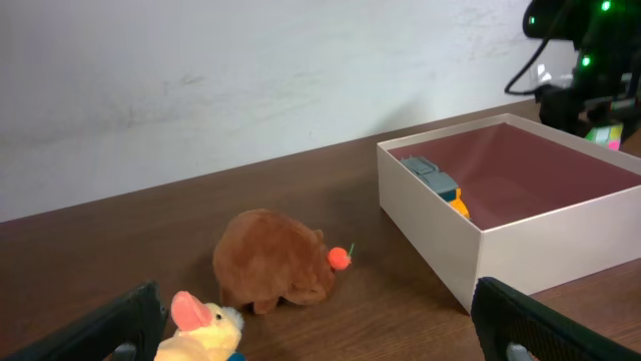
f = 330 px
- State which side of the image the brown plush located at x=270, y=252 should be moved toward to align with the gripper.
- Right.
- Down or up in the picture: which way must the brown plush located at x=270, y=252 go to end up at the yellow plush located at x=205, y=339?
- Down.
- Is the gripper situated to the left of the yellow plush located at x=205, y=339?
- No.
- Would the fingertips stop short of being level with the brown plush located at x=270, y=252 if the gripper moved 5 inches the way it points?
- Yes.
